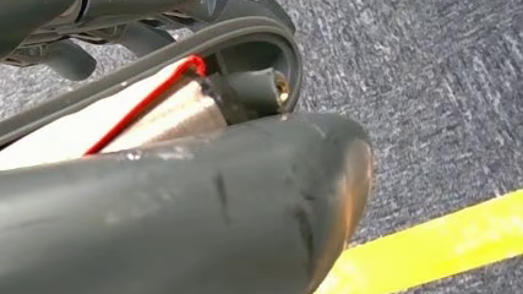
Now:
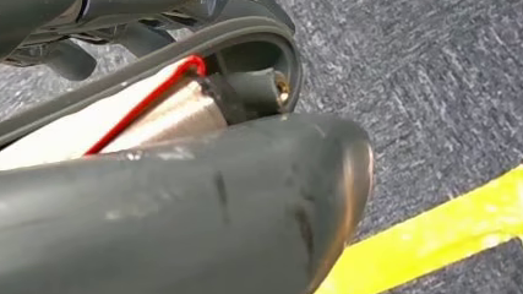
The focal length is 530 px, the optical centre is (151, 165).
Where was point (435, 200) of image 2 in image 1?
[479, 196]
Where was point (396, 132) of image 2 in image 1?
[443, 122]
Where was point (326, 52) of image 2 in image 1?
[374, 31]
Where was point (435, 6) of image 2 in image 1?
out of view
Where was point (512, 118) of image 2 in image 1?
out of view
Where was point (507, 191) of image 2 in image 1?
out of view
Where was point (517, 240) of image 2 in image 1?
out of view
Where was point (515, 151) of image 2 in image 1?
out of view
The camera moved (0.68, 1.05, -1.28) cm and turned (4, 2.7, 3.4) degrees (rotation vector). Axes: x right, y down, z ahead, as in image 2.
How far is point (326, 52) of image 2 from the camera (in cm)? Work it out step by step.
Match in image 1: (374, 31)
Lens distortion: small
Without the rotation = (374, 31) rotated by (-4, -2.7, -3.4) degrees = (335, 60)
Shift in x = 335 - 326 = 9 px, too small to triangulate
Depth ≈ 56.1 cm
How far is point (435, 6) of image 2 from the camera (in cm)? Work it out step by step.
Match in image 1: out of view, so can't triangulate
Depth ≈ 51.5 cm
